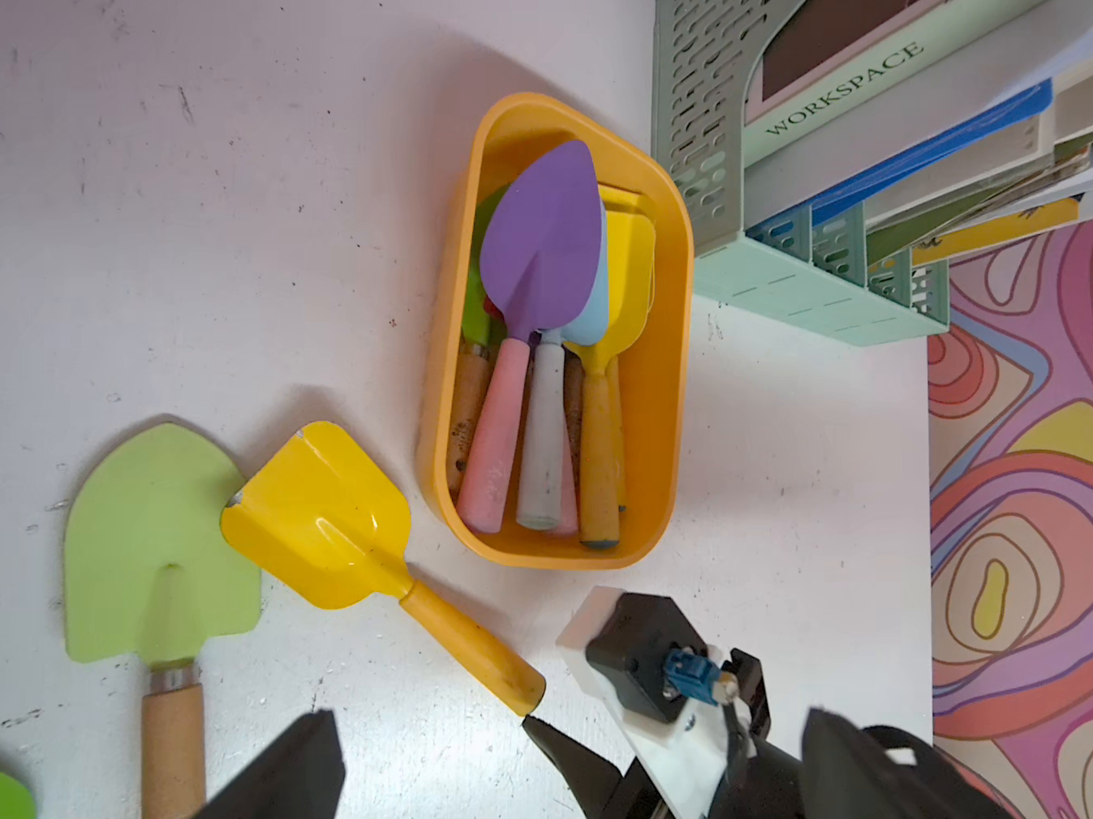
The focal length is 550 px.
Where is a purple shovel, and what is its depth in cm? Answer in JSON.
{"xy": [540, 255], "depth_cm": 32.3}
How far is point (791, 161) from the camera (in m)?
0.38
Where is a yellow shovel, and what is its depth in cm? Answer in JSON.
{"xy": [317, 518], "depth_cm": 28.3}
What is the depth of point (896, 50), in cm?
30.1
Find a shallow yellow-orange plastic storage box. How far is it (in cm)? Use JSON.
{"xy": [528, 123], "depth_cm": 31.6}
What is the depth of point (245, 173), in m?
0.28
